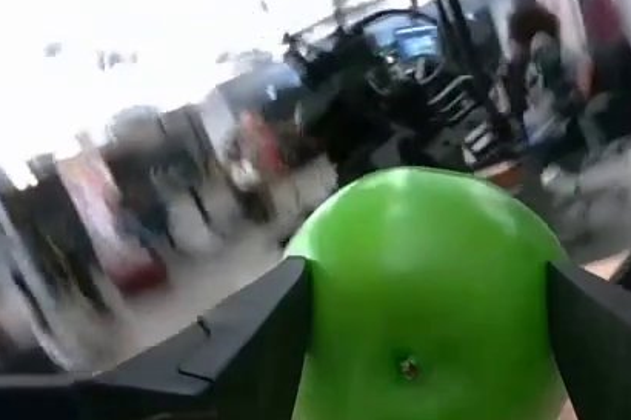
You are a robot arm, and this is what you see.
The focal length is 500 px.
side shift to align with the apple at (425, 319): Left 4 millimeters.
